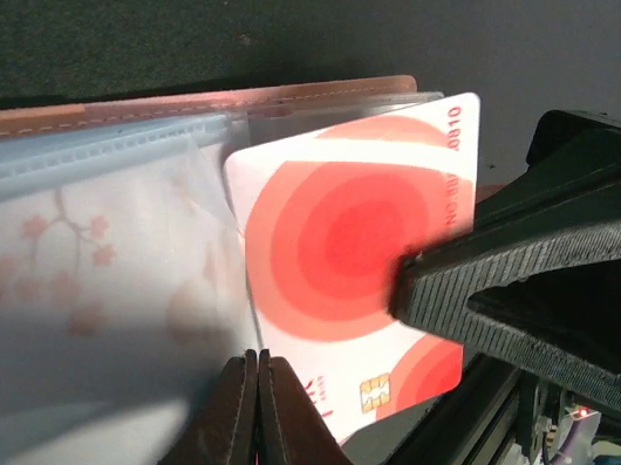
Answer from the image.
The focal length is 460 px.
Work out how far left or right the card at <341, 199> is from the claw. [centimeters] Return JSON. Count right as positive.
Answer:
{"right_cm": 1.7}
